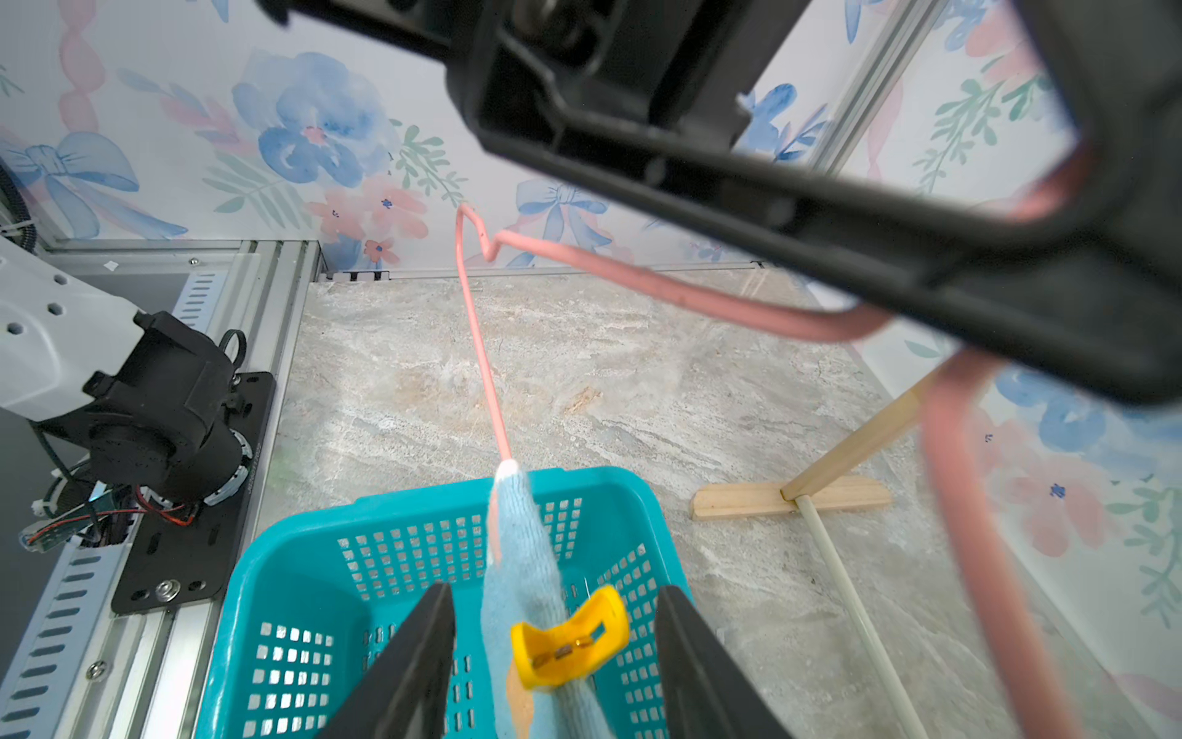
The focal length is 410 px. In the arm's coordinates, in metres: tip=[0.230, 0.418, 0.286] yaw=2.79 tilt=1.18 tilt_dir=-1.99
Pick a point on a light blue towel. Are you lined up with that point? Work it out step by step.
Light blue towel: pixel (518, 543)
Where the gripper would land, going straight down: (504, 703)
Error right in the picture: about -0.011 m, after correcting for the viewing angle (in raw pixels, the point is right of the landing spot)
Error up in the picture: about 0.026 m
Picture right, in the arm's axes = (cos(yaw), sin(yaw)) = (cos(2.79), sin(2.79)) = (-0.939, 0.344)
Picture up, in the arm's axes = (-sin(yaw), cos(yaw)) = (-0.344, -0.939)
Move = error right * picture right + error up * picture up = -0.011 * (-0.939, 0.344) + 0.026 * (-0.344, -0.939) = (0.001, -0.028) m
Goal = tip + move = (0.230, 0.418) + (0.001, -0.028) = (0.231, 0.390) m
Length of the move = sqrt(0.001^2 + (-0.028)^2) = 0.028 m
Lined up (within 0.02 m)? 0.028 >= 0.02, so no
